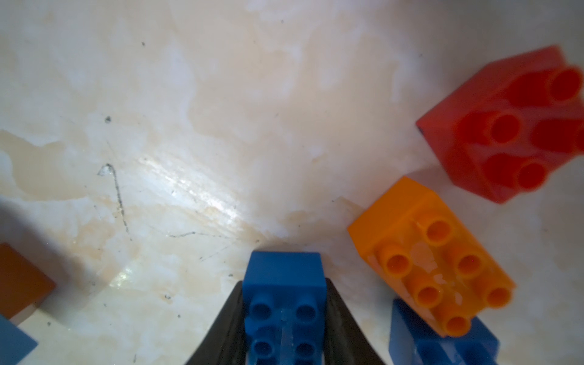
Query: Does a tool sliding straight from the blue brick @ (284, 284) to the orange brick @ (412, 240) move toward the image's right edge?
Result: yes
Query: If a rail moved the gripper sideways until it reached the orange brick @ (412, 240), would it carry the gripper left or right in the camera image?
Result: right
